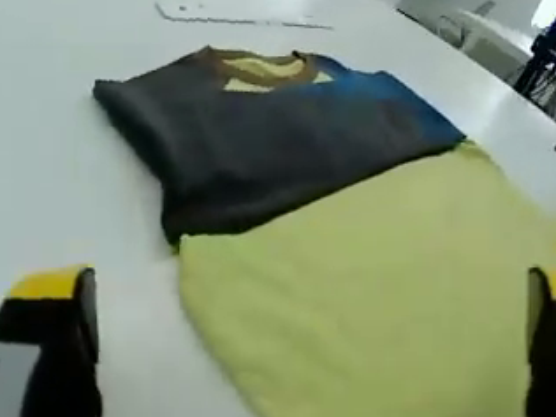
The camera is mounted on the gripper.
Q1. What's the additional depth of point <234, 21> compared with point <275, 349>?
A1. Just about 10.4 inches.

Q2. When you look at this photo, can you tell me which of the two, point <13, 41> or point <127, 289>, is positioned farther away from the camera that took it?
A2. It would be point <13, 41>.

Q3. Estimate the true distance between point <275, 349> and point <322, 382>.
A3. Looks like 1.1 inches.

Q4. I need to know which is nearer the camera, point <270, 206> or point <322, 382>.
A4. That would be point <322, 382>.

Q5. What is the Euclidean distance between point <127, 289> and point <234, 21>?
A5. Somewhere around 15.1 inches.

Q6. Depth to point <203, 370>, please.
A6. 6.0 inches.

